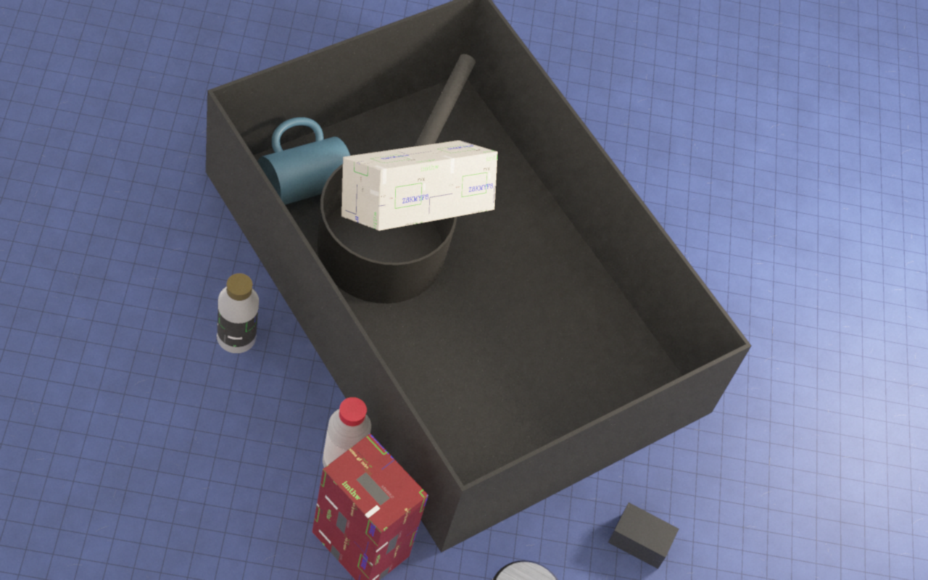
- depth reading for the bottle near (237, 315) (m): 1.92
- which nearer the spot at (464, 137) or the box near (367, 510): box near (367, 510)
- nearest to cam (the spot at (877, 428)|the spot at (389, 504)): spot at (389, 504)
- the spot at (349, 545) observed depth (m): 1.81
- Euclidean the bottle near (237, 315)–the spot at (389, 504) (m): 0.33
